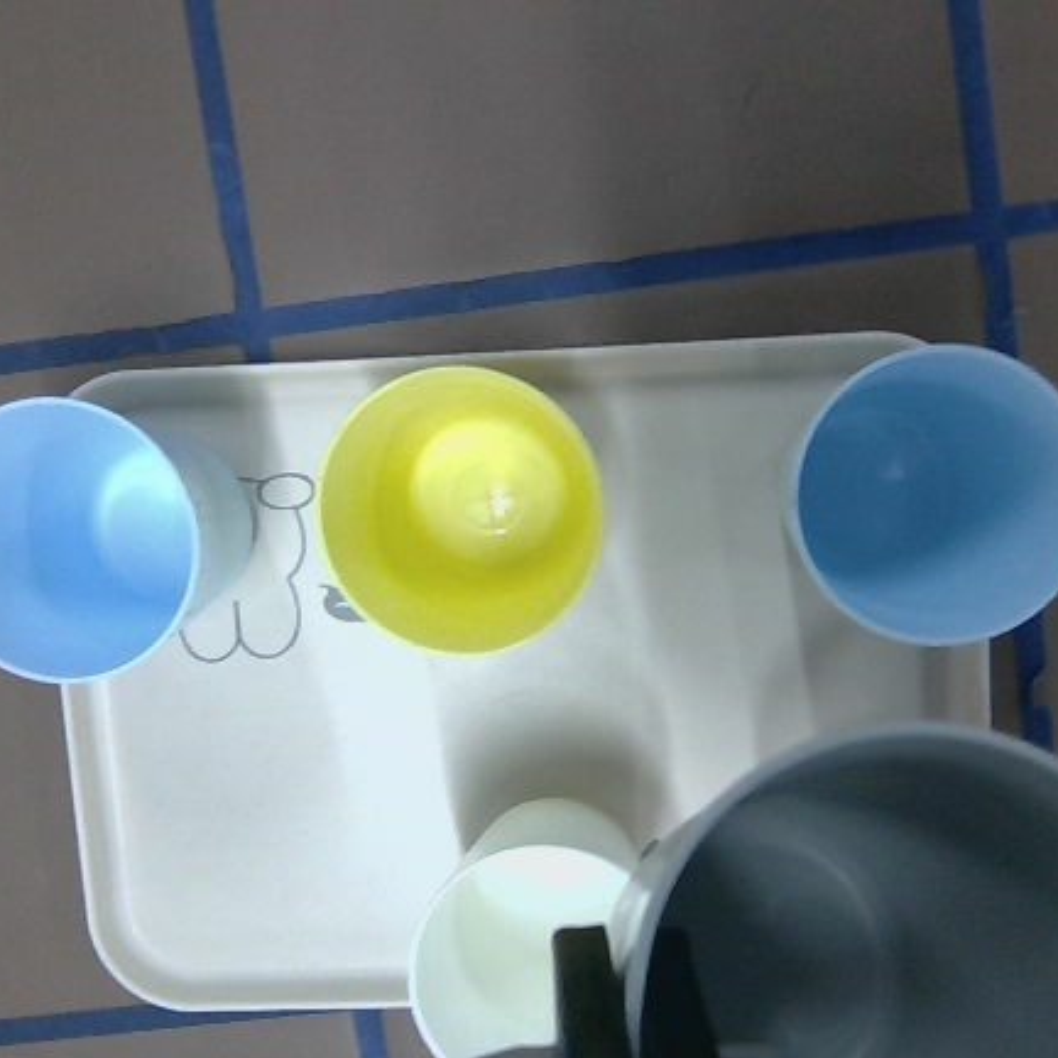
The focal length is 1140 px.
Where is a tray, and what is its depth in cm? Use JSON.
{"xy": [287, 777], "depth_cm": 39.3}
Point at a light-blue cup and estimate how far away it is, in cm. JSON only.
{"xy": [79, 532], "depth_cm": 37.2}
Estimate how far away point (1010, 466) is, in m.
0.315
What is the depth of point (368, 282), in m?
0.373
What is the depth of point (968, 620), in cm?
30.1
